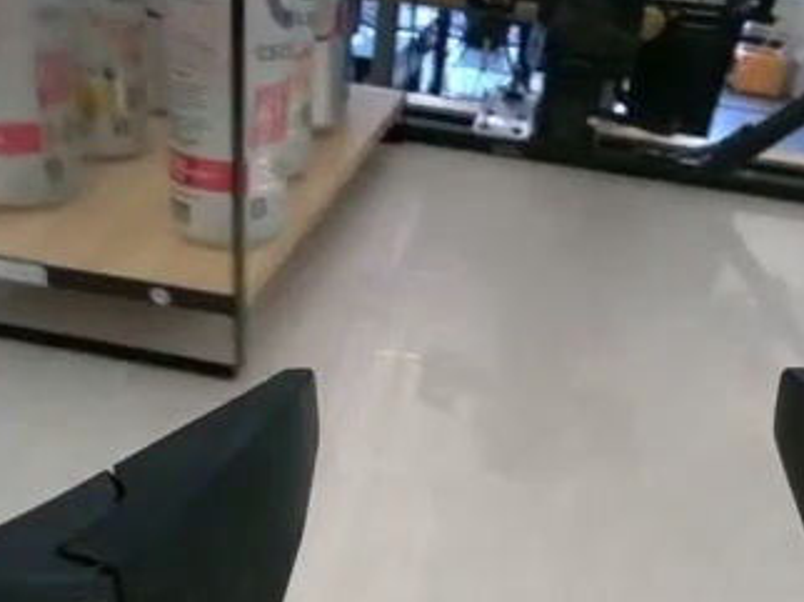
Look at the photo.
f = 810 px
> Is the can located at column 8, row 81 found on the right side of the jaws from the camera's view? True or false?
False.
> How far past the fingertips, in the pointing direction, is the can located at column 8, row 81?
The can located at column 8, row 81: 292 millimeters.
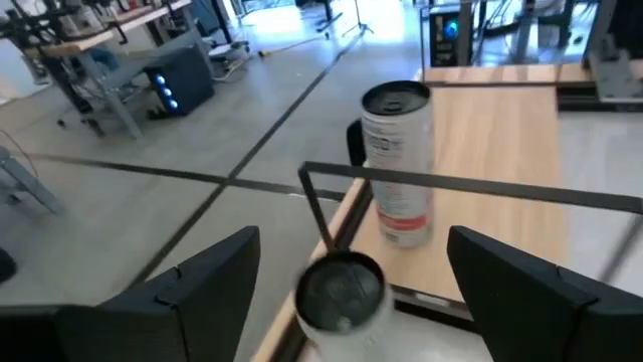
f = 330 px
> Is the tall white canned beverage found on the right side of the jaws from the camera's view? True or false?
True.
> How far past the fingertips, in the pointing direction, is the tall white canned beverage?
The tall white canned beverage: 154 millimeters.
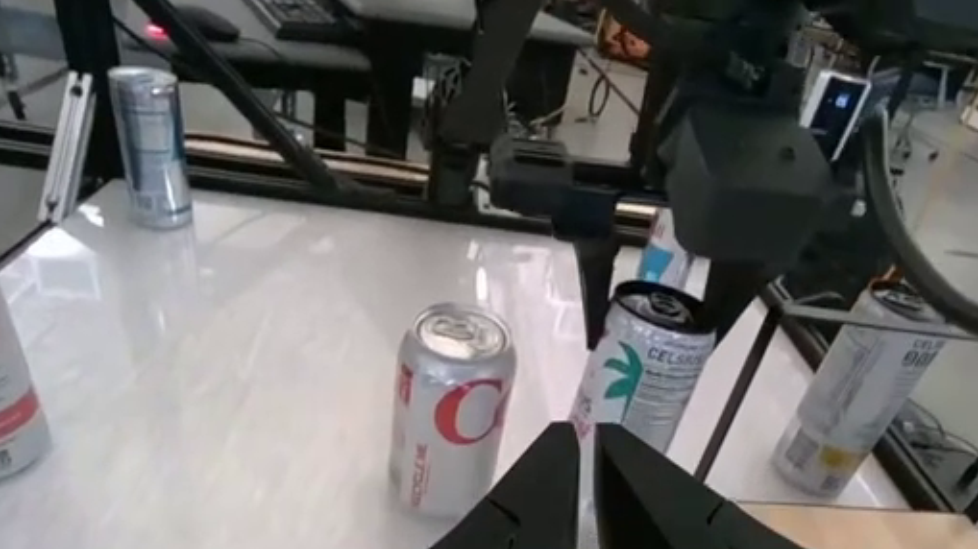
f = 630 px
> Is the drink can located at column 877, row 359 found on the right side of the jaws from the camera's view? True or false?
True.
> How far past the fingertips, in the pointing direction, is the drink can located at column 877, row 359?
The drink can located at column 877, row 359: 272 millimeters.
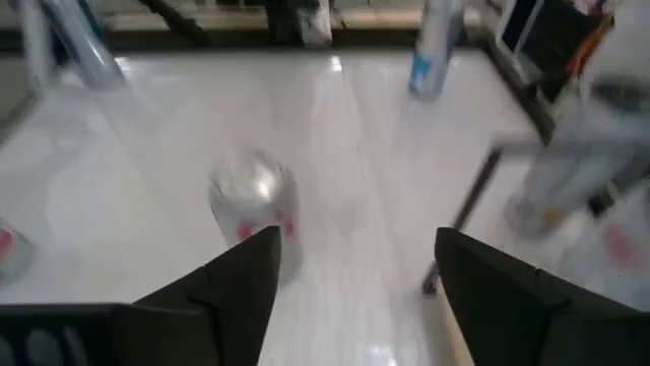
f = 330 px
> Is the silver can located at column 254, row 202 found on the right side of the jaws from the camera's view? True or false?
False.
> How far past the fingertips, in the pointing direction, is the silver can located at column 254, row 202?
The silver can located at column 254, row 202: 106 millimeters.
